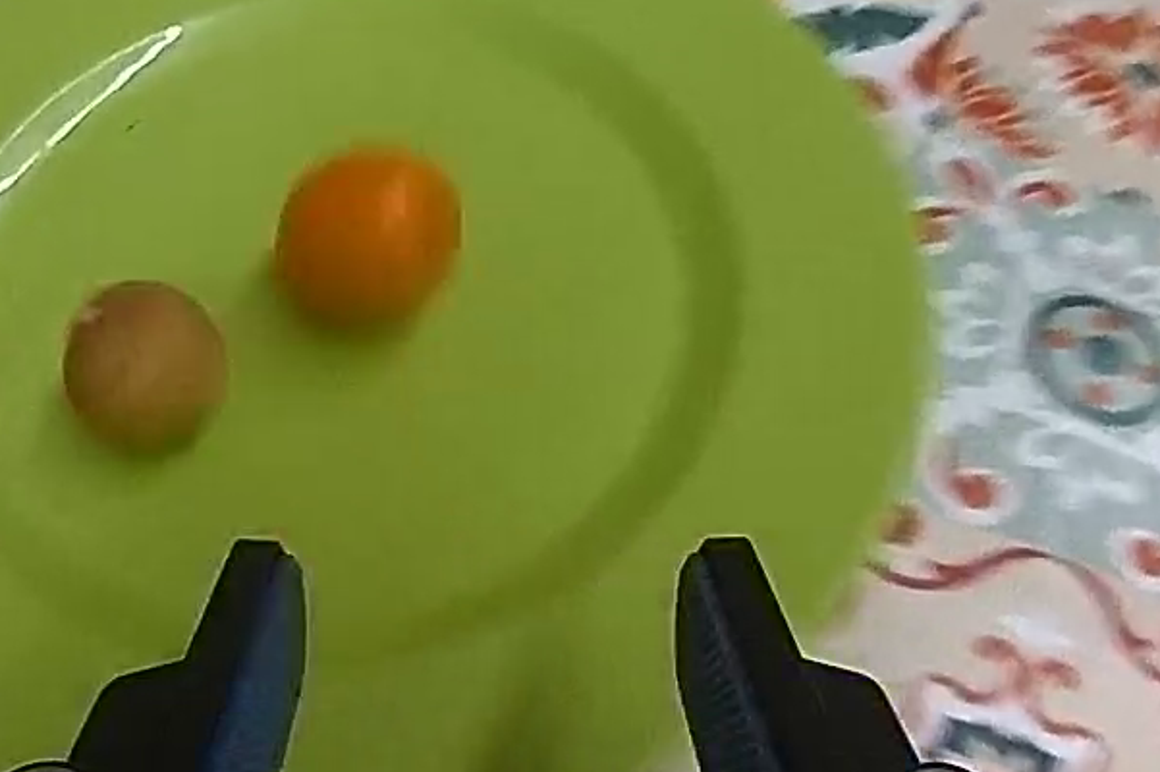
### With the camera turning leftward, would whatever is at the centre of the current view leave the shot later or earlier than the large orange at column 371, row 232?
earlier

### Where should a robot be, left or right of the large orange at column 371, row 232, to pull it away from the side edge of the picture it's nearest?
right

